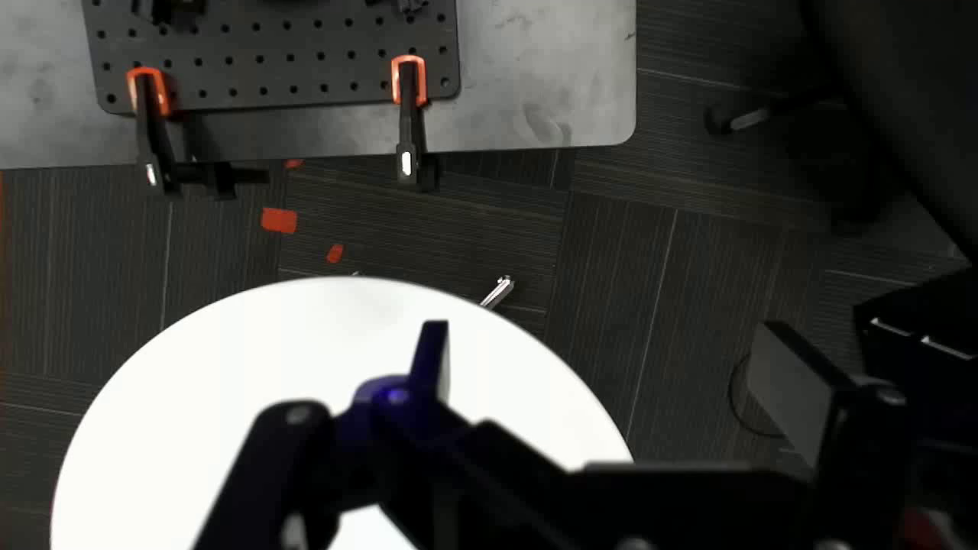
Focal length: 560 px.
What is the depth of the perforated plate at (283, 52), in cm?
48.5
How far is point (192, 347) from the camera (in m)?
0.53
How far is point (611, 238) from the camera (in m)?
1.38
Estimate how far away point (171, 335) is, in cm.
52.2
